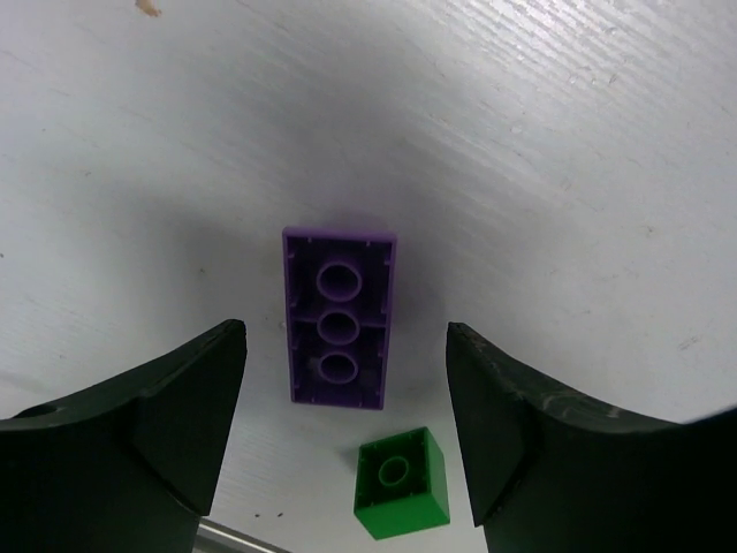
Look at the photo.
The width across the purple lego near x=339, y=273 works out to 3.1 centimetres.
From the camera's viewpoint, the closer of the purple lego near x=339, y=273 and the small dark green lego near x=400, y=483 is the purple lego.
